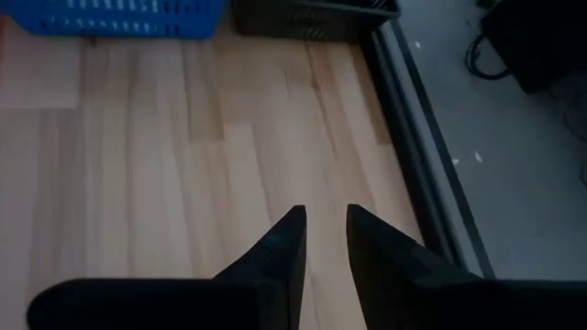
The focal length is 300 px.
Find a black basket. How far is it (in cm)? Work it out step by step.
Location: (315, 19)
Edges: (235, 21), (386, 21)
Size in the image = 386 − 235 = 151 px
Physical size ≈ 13.6 cm
Depth = focal length × physical size / size in the image = 300 × 13.6 / 151 = 27.0 cm
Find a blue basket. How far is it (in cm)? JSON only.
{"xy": [171, 18], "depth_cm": 21.4}
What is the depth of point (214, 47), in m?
0.256
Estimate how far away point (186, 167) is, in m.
0.215
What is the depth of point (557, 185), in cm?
170.5
